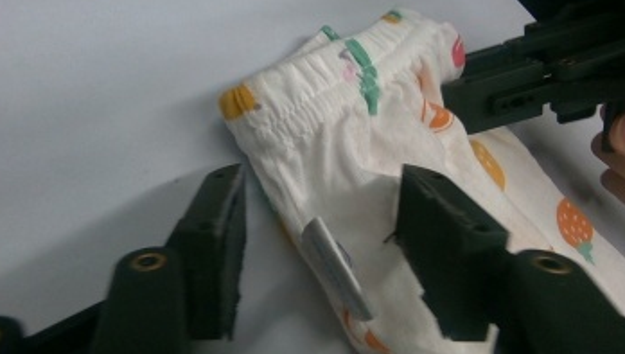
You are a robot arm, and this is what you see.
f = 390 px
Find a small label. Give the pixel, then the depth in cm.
(331,261), 8.7 cm
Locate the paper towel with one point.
I don't see any paper towel in this image.
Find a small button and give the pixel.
I can't find the small button in this picture.
